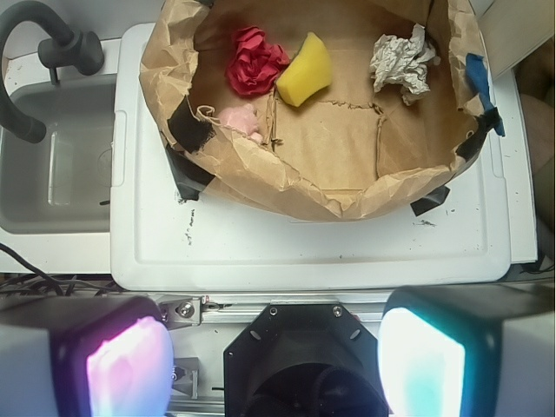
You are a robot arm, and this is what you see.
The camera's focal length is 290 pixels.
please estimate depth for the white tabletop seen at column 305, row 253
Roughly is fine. About 273 millimetres.
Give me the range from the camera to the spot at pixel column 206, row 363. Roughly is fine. 270 millimetres from the camera.
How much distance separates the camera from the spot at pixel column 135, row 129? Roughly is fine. I'd say 289 millimetres.
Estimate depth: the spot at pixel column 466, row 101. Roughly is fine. Depth: 188 millimetres.
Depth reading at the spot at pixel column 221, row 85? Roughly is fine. It's 289 millimetres away.
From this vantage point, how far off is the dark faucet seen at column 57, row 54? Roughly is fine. The camera is 285 millimetres from the dark faucet seen at column 57, row 54.
